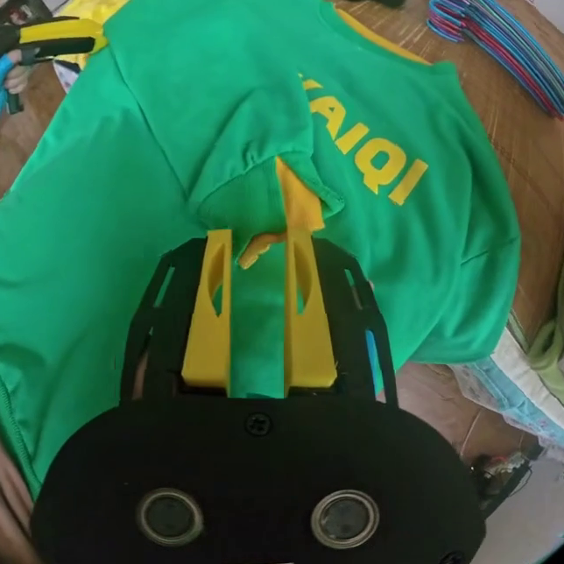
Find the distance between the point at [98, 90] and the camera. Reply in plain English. The point at [98, 90] has a depth from the camera of 215 mm.
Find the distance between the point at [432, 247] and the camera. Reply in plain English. The point at [432, 247] has a depth from the camera of 206 mm.
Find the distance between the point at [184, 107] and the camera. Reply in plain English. The point at [184, 107] has a depth from the camera of 215 mm.
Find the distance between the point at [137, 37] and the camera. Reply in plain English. The point at [137, 37] has a depth from the camera of 188 mm.
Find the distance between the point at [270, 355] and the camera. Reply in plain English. The point at [270, 355] has a depth from the camera of 165 mm.
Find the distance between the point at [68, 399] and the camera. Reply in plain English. The point at [68, 399] has a depth from the camera of 161 mm.
